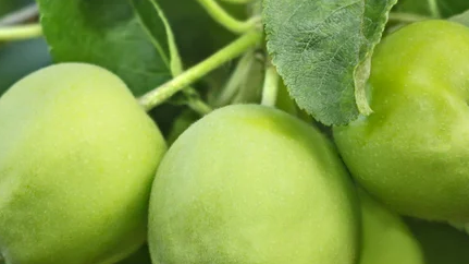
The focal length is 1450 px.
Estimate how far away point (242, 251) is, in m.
0.291
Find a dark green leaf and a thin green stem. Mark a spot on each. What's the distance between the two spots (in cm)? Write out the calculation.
Dark green leaf: at (335, 11), depth ~ 31.0 cm
Thin green stem: at (200, 70), depth ~ 33.2 cm
Offset across the image ~ 3.2 cm
Depth offset = 33.2 - 31.0 = 2.2 cm
Distance = sqrt(offset across the image**2 + depth offset**2) = sqrt(3.2**2 + 2.2**2) = 3.9 cm
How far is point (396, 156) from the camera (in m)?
0.301
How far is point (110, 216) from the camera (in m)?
0.308
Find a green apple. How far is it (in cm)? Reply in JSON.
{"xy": [251, 223], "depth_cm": 29.2}
